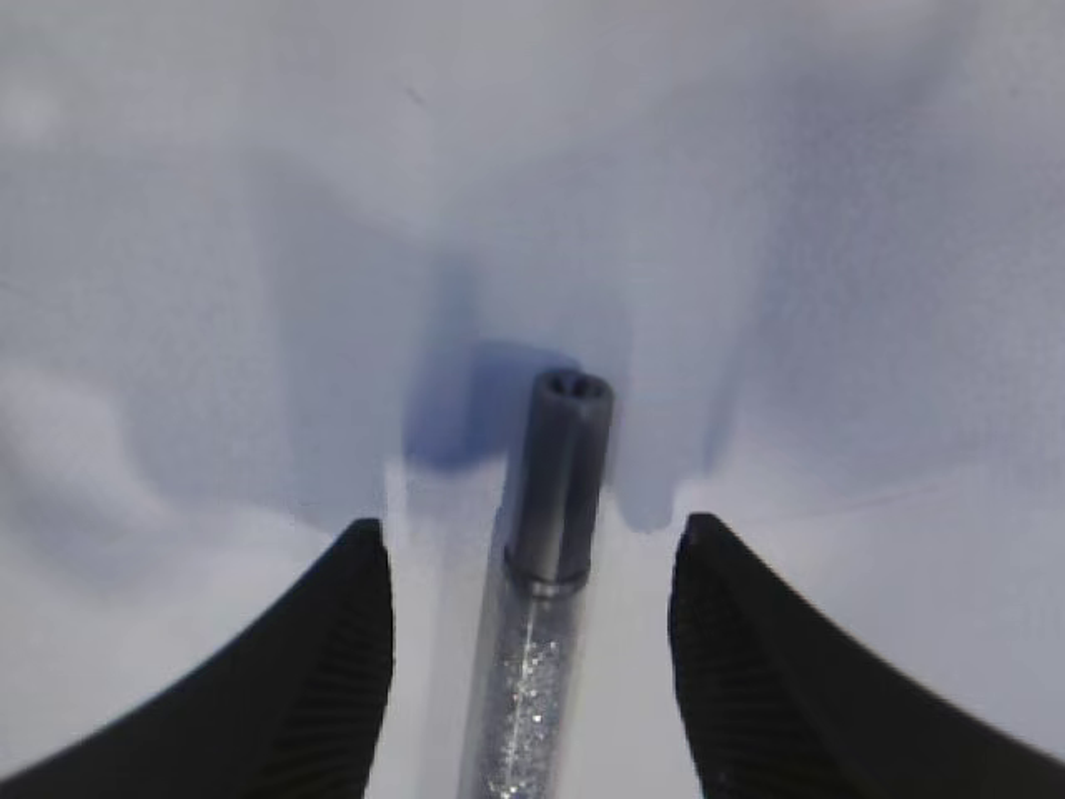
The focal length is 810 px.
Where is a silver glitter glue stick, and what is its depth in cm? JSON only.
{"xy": [530, 620], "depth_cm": 12.7}
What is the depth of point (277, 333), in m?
0.121
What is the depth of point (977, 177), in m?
0.115
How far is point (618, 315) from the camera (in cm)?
12.1
